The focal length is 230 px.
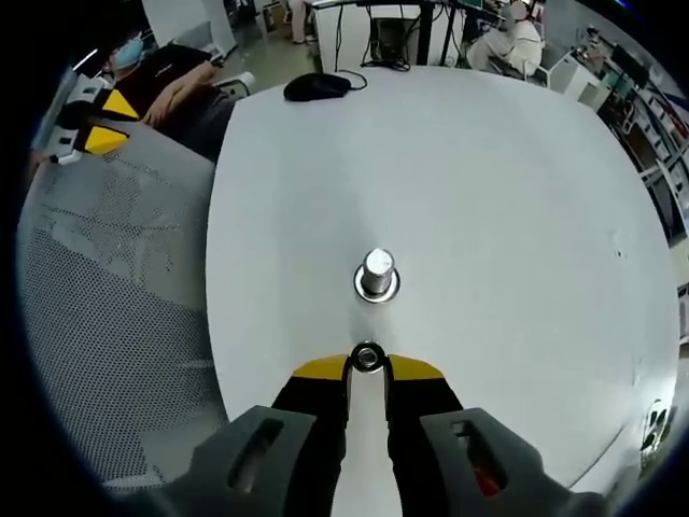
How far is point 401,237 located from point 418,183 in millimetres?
69

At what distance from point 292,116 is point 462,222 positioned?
0.936 ft

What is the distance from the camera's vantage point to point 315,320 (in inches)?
7.47

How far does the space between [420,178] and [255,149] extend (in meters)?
0.226

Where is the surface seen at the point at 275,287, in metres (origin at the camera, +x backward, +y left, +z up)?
(-0.202, 0.079, -0.027)

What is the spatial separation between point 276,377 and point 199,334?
0.119m

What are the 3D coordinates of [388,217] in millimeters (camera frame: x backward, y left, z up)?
(-220, -28, 40)

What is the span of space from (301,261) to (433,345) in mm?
141

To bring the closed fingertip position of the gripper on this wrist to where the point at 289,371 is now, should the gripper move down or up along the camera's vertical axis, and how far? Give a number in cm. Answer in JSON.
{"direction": "down", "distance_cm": 4.4}

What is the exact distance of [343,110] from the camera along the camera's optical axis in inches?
11.25

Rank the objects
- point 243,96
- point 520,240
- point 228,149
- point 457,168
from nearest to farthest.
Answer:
point 520,240 → point 457,168 → point 228,149 → point 243,96

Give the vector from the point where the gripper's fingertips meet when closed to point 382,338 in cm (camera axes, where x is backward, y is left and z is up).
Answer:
(-5.4, -0.8, -1.2)

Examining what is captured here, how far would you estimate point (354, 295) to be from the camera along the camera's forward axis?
7.70 inches

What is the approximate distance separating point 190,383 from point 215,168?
0.987 ft

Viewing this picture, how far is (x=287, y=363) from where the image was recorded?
0.582 feet

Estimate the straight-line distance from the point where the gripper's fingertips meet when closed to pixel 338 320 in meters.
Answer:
0.068

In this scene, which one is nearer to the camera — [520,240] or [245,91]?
[520,240]

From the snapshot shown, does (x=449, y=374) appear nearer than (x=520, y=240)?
Yes

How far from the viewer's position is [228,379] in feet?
0.563

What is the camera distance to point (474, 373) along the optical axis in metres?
0.166

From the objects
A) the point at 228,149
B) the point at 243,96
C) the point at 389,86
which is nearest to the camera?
the point at 228,149

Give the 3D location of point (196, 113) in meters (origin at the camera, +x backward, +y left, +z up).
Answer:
(-0.553, 0.609, 0.538)

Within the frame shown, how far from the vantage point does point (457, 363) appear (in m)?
0.170

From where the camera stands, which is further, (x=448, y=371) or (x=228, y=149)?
(x=228, y=149)

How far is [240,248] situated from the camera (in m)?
0.218

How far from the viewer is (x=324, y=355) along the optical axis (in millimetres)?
179

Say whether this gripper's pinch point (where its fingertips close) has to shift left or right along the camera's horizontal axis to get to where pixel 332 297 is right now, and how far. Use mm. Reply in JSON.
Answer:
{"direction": "left", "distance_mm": 35}
